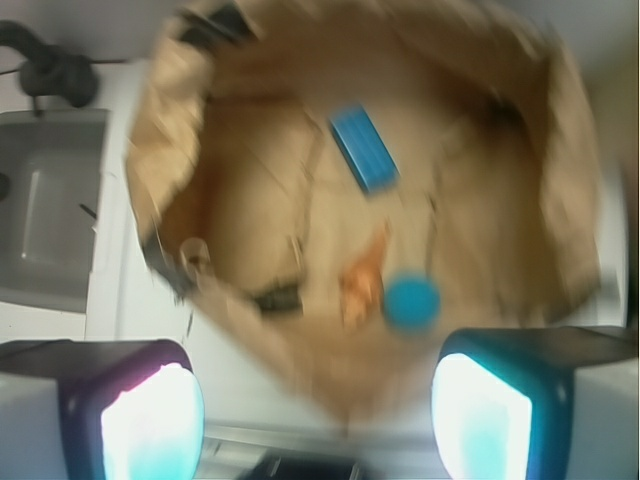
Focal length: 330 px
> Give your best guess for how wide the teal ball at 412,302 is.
I'd estimate 4 centimetres.
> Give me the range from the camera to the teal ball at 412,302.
I'd estimate 23 centimetres.
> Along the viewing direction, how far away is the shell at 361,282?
Approximately 24 centimetres.
